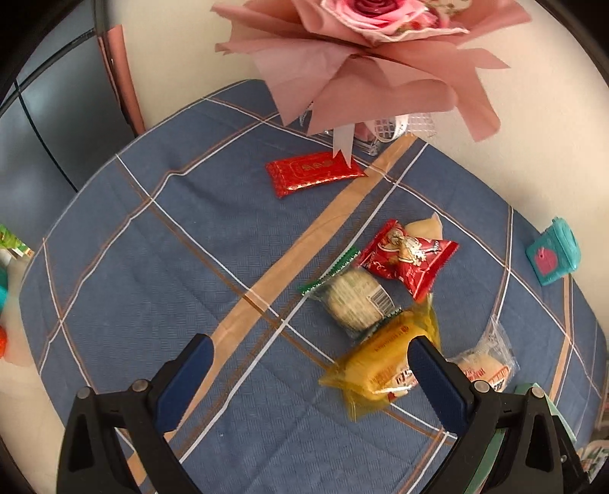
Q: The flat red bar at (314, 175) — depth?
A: 26.6 centimetres.
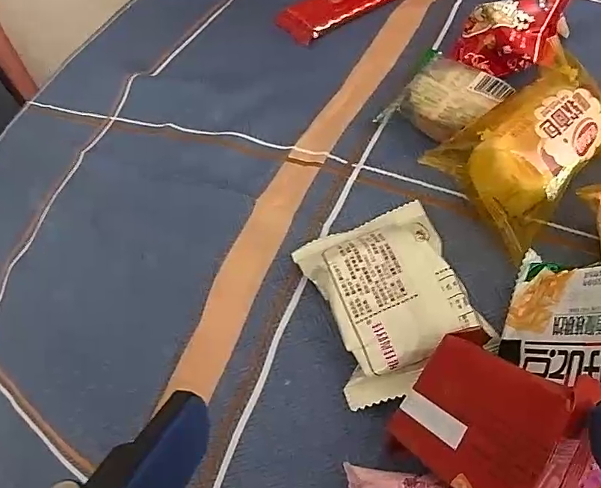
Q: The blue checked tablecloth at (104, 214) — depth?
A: 29.5 centimetres.
